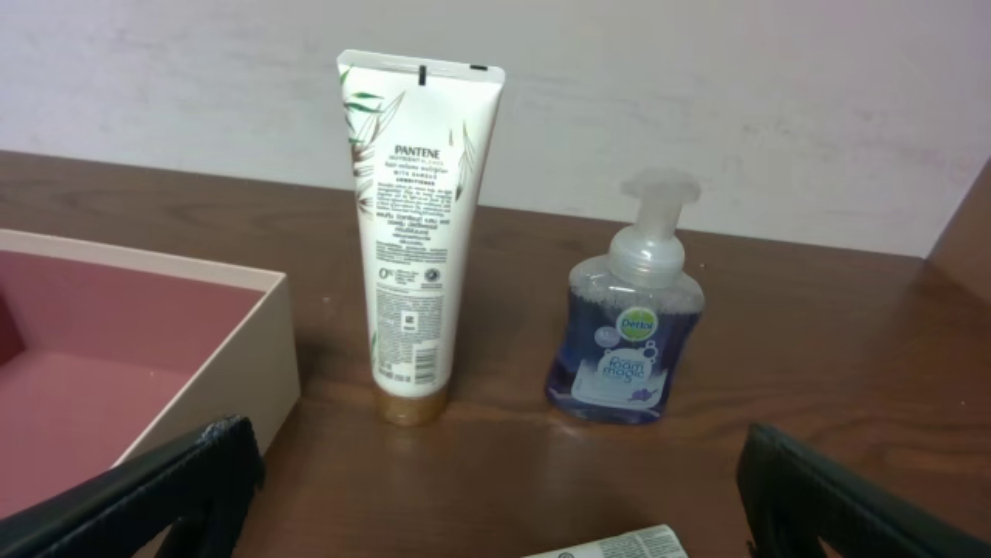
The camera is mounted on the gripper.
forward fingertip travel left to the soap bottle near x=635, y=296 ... 18.0 centimeters.
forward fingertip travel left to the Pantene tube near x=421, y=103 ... 16.9 centimeters.
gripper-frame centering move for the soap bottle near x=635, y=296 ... Right 8.0 centimeters and down 5.6 centimeters.
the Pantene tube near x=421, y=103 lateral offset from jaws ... Left 3.3 centimeters.
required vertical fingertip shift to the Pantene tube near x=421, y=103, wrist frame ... Up 4.8 centimeters.
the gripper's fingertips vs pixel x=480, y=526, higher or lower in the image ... Higher.
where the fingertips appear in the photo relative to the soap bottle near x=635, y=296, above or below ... Below.
